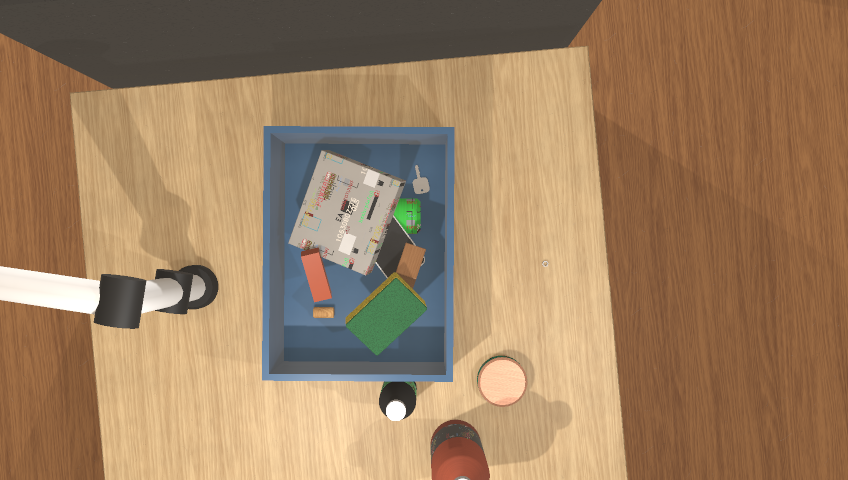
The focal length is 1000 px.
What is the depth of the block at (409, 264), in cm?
166.7
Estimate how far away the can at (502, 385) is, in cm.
170.0
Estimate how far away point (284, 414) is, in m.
1.736
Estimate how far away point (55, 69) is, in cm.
248.6
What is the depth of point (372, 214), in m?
1.588
